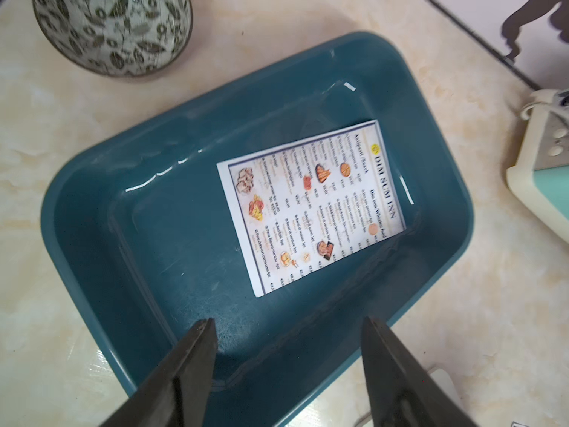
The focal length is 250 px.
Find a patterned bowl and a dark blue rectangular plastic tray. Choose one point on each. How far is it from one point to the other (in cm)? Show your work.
Patterned bowl: pixel (116, 22), depth: about 24.0 cm
Dark blue rectangular plastic tray: pixel (144, 248), depth: about 23.7 cm
Difference across the image: about 20.3 cm
Depth difference = 24.0 - 23.7 = 0.3 cm
Straight-line distance = sqrt(difference across the image^2 + depth difference^2) = sqrt(20.3^2 + 0.3^2) = 20.3 cm
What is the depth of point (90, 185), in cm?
20.7
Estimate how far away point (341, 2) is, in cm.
33.7
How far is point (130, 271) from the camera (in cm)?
23.4
